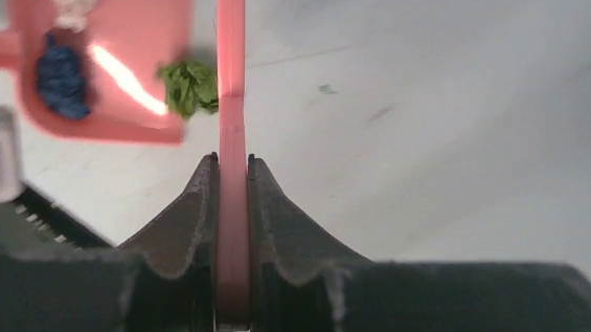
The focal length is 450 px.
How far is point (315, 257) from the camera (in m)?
0.072
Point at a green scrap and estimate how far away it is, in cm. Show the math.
Position in the image: (187, 76)
Opposite edges: (184, 61), (194, 113)
Size in the image = sqrt((194 - 184)^2 + (113 - 61)^2) = 53 px
Real size ≈ 4.2 cm
Depth = focal length * real size / size in the image = 450 * 4.2 / 53 = 35.7 cm
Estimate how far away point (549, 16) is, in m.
0.304
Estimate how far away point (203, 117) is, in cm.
36.6
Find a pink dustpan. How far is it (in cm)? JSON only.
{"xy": [132, 40], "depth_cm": 34.3}
